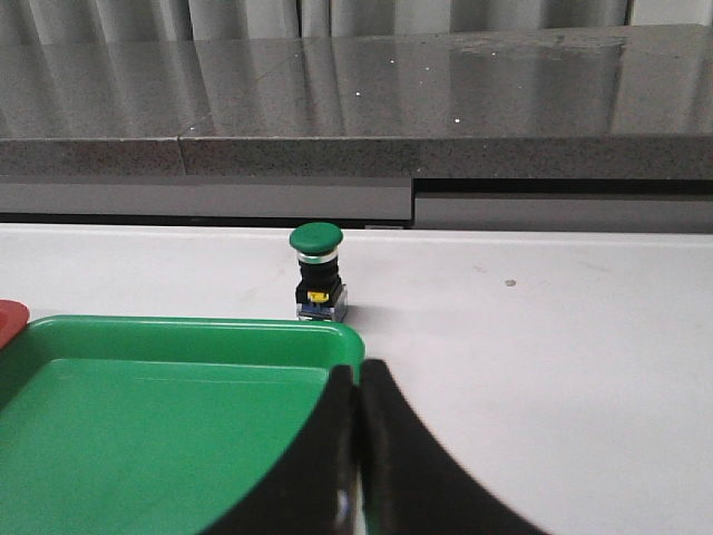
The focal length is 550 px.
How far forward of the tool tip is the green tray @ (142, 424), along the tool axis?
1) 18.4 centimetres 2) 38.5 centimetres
1)
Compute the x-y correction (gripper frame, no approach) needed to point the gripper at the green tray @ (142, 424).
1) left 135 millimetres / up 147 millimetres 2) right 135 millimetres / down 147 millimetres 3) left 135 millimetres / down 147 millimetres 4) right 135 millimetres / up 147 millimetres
3)
